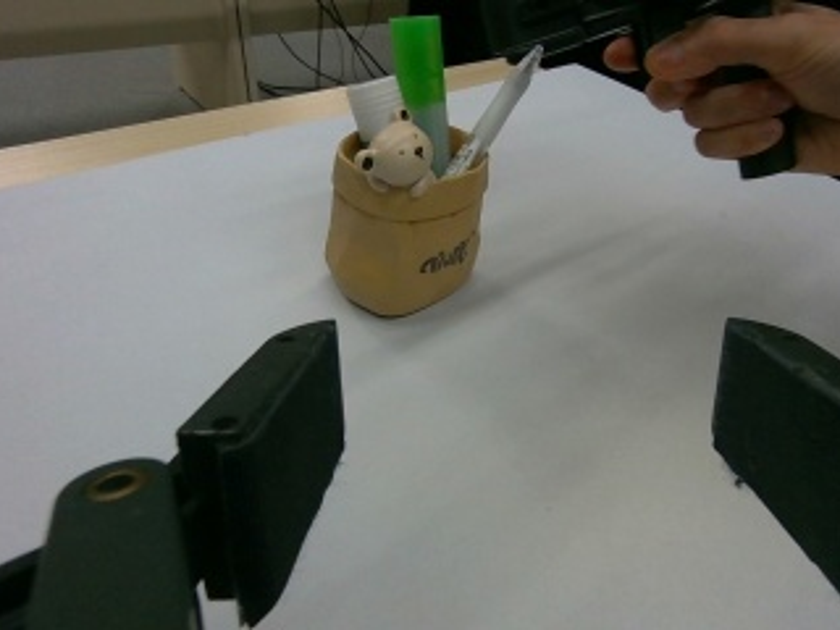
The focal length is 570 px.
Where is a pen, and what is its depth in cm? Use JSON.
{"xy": [476, 145], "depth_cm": 28.9}
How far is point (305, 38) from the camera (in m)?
2.085
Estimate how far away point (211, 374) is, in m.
0.259
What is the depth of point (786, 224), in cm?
43.6
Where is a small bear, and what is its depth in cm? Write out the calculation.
Location: (395, 161)
Endpoints: (374, 188), (426, 136)
Span in pixels = √((426 − 374)² + (188 − 136)²) = 74 px
Physical span ≈ 3.2 cm
Distance from the camera = focal length × physical span ÷ span in pixels = 570 × 3.2 ÷ 74 = 24.6 cm
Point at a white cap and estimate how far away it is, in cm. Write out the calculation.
Location: (376, 95)
Endpoints: (356, 114), (400, 99)
Span in pixels = √((400 − 356)² + (114 − 99)²) = 46 px
Physical span ≈ 2.3 cm
Distance from the camera = focal length × physical span ÷ span in pixels = 570 × 2.3 ÷ 46 = 28.5 cm
